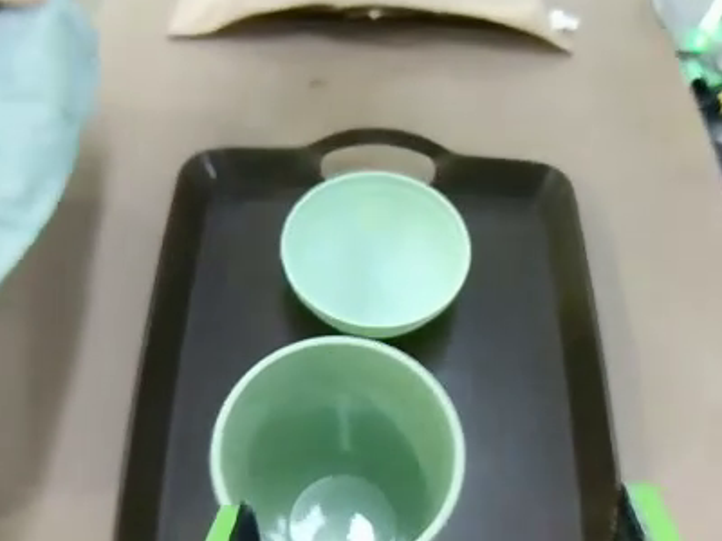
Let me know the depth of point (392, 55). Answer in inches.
22.6 in
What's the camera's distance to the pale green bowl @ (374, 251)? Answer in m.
0.430 m
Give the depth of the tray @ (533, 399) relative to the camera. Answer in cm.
39.9 cm
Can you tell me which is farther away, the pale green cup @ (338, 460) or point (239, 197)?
Point (239, 197)
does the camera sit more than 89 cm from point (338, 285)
No
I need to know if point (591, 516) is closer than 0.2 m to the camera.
No
